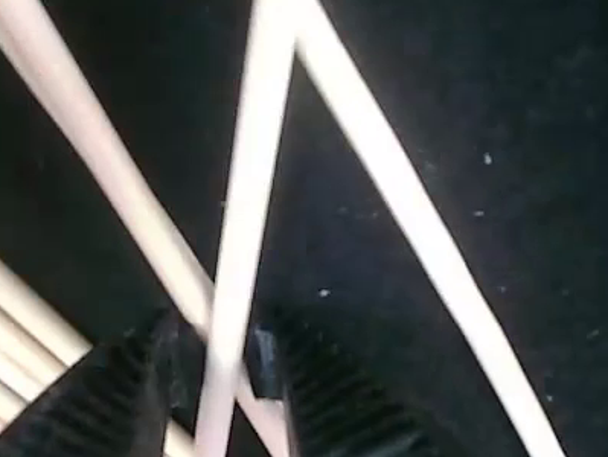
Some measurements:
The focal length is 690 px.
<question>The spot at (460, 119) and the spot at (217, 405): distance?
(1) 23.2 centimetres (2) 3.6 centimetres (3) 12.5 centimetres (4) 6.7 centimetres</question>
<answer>(4) 6.7 centimetres</answer>
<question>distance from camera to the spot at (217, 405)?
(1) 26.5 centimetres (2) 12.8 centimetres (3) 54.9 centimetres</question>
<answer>(2) 12.8 centimetres</answer>
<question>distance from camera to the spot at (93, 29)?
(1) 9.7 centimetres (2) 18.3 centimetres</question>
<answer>(1) 9.7 centimetres</answer>
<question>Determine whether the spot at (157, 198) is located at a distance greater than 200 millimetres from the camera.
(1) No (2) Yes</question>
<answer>(1) No</answer>
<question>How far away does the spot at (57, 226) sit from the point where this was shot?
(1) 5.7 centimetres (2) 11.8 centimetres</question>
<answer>(2) 11.8 centimetres</answer>
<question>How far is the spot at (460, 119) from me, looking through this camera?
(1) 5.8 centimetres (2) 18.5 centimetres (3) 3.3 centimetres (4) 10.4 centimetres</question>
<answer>(4) 10.4 centimetres</answer>
